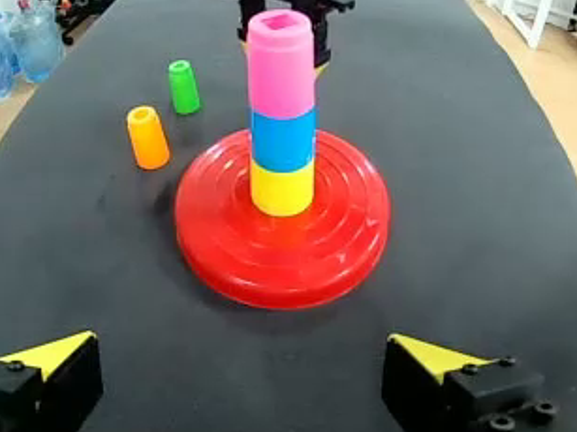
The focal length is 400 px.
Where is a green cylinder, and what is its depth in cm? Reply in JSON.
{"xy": [187, 102], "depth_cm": 40.8}
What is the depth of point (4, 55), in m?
1.734
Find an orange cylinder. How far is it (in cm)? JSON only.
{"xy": [149, 141], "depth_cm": 34.7}
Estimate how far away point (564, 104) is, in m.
1.403
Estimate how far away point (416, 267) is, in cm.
27.8
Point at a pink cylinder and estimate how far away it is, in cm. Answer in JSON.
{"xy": [279, 36], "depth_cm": 19.6}
